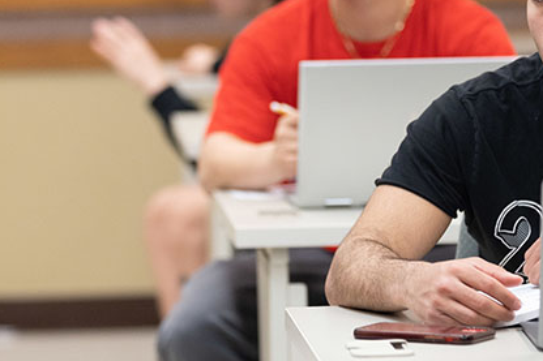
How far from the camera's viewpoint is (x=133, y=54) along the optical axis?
7.80m

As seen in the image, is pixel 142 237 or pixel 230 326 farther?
pixel 142 237

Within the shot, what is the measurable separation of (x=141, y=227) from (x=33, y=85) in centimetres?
61

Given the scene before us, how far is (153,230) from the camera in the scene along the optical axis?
8.17 meters

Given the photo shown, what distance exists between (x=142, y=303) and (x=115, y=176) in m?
0.46

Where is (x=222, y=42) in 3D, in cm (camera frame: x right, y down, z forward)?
(-17, -47, 1008)

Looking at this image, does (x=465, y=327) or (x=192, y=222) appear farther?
(x=192, y=222)

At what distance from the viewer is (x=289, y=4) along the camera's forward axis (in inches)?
236

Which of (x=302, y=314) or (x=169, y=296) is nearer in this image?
(x=302, y=314)

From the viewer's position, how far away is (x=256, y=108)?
5828 mm

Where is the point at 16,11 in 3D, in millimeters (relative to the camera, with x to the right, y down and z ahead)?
(-840, -559, 9776)

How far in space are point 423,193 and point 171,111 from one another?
142 inches

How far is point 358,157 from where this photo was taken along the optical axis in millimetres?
5090

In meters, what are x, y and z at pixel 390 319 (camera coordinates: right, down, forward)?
(0.15, 0.17, 3.62)

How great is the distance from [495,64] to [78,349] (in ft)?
15.3

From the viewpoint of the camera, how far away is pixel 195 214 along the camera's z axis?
26.1 feet

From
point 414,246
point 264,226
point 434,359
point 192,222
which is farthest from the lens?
point 192,222

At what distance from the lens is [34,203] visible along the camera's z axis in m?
9.93

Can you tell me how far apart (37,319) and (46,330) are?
0.05 meters

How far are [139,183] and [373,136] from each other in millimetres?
4966

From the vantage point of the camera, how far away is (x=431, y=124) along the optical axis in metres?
4.05

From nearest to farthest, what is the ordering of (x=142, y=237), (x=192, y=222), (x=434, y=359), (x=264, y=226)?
(x=434, y=359) < (x=264, y=226) < (x=192, y=222) < (x=142, y=237)

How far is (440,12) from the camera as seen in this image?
5951mm
